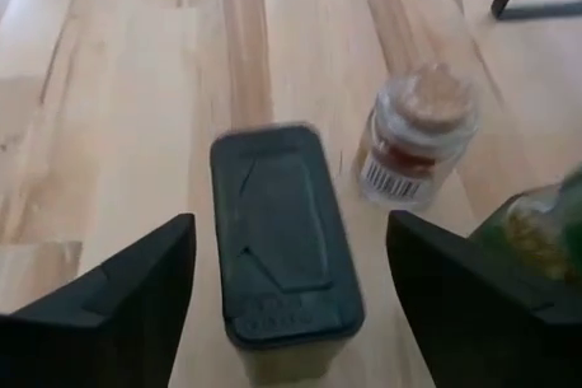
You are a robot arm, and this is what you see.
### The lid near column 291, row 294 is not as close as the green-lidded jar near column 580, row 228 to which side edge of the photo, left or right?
right

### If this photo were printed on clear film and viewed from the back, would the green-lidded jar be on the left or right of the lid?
left

